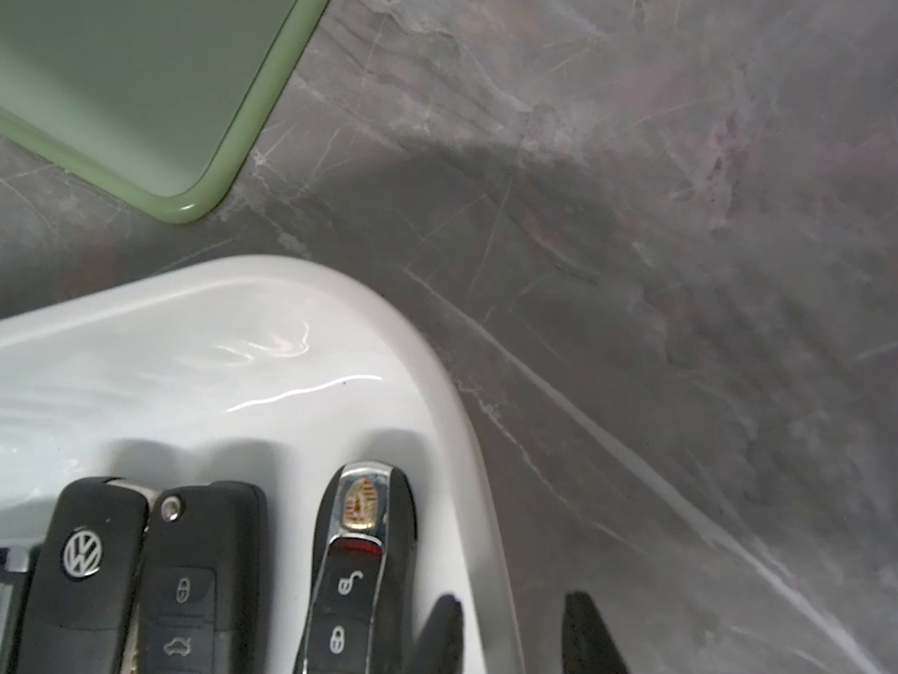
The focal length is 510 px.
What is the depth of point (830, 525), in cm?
14.1
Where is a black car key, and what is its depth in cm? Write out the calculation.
Location: (207, 525)
Edge pixels: (140, 614), (258, 623)
Span in the image = sqrt((258 - 140)^2 + (623 - 614)^2) = 118 px
Physical span ≈ 3.3 cm
Distance from the camera = focal length * physical span / span in the image = 510 * 3.3 / 118 = 14.3 cm
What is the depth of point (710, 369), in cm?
15.3
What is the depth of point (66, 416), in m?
0.168
